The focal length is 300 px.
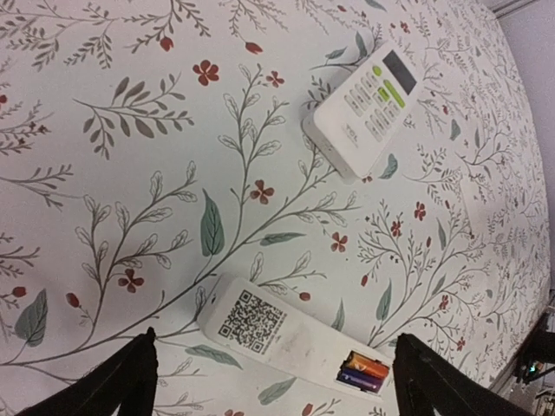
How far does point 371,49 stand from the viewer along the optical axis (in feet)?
0.748

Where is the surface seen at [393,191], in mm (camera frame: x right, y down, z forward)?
(92, -10, 218)

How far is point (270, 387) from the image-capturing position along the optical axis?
159mm

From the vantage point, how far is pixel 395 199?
0.219 metres

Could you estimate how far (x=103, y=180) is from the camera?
0.433 feet

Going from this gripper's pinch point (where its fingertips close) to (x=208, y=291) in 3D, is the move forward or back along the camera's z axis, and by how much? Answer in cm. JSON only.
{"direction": "forward", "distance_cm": 5.7}

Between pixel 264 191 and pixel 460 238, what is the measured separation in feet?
0.720

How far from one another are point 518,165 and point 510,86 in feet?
0.587

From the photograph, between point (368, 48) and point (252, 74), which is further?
point (368, 48)

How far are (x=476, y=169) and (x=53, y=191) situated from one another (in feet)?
1.275

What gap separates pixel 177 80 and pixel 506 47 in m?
0.730

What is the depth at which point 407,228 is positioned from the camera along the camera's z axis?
222mm

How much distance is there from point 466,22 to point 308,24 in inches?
14.64

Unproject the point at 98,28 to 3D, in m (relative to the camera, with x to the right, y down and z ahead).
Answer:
(-0.105, -0.104, 0.133)

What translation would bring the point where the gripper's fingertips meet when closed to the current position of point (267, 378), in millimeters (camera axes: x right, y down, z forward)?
(-5, 54, 65)

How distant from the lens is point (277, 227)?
0.564 ft

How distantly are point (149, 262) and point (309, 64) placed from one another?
0.166 meters

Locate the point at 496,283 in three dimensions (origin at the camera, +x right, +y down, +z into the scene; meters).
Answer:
(0.287, 0.104, 0.301)

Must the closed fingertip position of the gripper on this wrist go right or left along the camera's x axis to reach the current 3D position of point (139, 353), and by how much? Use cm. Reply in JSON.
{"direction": "left", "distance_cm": 4.4}

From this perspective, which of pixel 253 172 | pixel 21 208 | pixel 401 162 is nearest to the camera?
pixel 21 208

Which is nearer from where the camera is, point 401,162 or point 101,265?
point 101,265

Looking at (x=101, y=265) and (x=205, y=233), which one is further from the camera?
(x=205, y=233)

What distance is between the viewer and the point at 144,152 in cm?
14.2

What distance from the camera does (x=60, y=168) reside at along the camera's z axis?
0.400ft

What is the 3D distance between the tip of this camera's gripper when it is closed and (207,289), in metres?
0.067

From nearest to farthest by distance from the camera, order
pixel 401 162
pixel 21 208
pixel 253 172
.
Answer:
pixel 21 208 < pixel 253 172 < pixel 401 162

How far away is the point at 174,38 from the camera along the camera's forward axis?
0.154m
